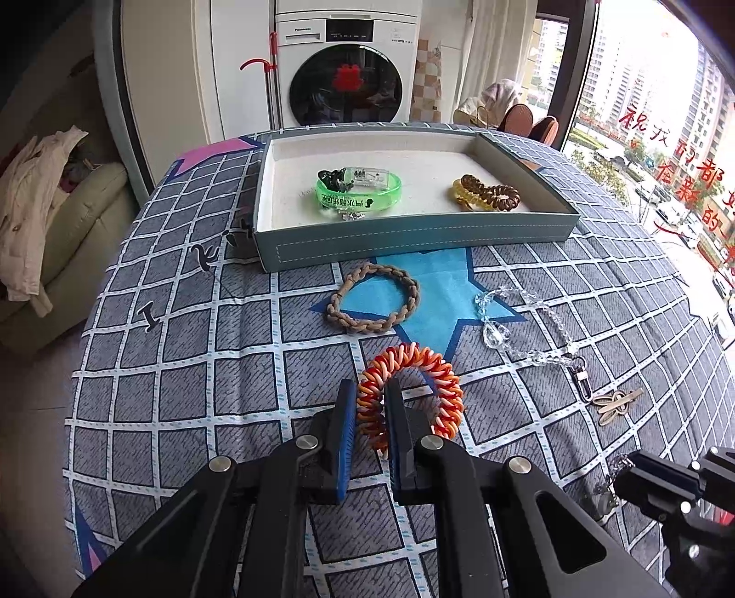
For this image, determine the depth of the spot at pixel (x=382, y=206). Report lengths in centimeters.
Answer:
I'd say 21.8 centimeters.
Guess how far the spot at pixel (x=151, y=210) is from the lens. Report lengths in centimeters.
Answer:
Looks like 24.6 centimeters.
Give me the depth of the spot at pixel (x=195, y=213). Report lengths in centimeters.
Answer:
Looks like 23.7 centimeters.
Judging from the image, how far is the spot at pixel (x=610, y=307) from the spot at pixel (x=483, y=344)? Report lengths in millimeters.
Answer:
Around 153 millimeters.
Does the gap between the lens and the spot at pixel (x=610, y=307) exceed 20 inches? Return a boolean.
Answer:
false
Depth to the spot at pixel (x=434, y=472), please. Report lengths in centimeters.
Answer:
It's about 7.1 centimeters away.
